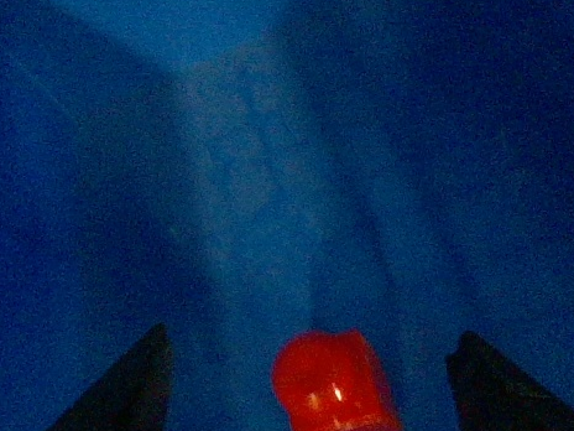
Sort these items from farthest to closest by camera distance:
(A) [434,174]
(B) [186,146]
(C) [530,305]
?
(B) [186,146], (A) [434,174], (C) [530,305]

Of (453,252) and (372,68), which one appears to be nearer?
(453,252)

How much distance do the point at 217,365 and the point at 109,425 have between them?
0.518 feet

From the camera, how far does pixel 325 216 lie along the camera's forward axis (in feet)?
0.787

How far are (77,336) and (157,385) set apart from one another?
18.7 cm

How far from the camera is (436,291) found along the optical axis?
211mm

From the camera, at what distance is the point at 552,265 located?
0.203 metres

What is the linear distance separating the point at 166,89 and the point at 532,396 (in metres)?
0.283

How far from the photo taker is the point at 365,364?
0.527 feet

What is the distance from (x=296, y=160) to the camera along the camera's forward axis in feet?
0.854

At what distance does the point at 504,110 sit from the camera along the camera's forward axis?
24.3cm

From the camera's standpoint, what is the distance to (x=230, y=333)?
229mm

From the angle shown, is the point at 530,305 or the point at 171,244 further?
the point at 171,244

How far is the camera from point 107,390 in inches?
3.06

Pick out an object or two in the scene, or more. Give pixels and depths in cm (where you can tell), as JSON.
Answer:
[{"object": "dim blue bin", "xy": [47, 170]}, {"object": "bright red plastic brick", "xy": [333, 388], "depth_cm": 15.5}]

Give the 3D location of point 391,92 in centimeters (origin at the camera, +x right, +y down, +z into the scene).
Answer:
(5.5, -6.5, 26.5)

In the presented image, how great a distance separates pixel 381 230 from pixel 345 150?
5.0 cm

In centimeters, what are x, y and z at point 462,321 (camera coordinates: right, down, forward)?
(7.0, 4.3, 20.2)
